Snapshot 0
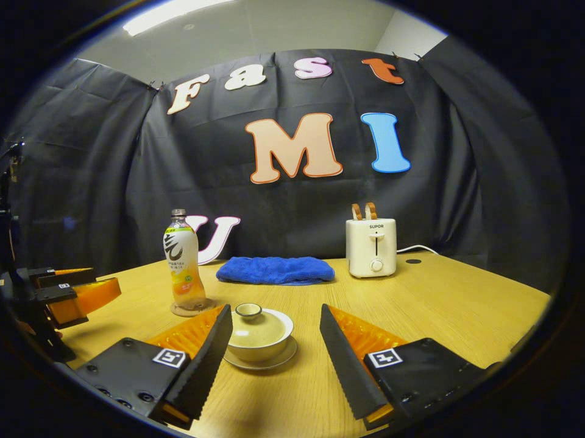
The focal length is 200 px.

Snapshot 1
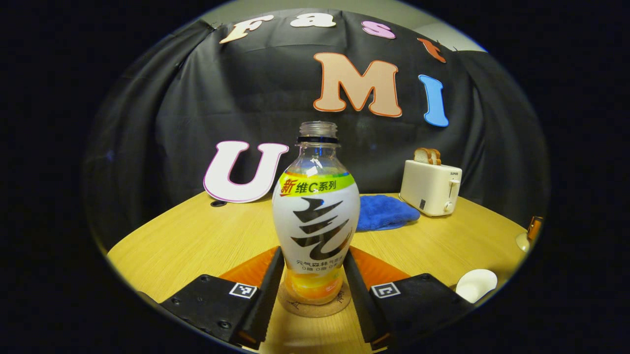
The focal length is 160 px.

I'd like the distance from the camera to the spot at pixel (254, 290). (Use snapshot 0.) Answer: 44.7 centimeters from the camera.
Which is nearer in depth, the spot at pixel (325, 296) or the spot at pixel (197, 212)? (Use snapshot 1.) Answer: The spot at pixel (325, 296), it seems.
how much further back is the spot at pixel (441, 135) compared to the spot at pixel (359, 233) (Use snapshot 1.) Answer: Just about 21.3 centimeters.
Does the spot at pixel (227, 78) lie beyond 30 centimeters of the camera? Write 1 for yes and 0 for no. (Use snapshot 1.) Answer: 1
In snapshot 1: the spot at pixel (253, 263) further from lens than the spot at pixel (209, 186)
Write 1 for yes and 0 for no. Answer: 0
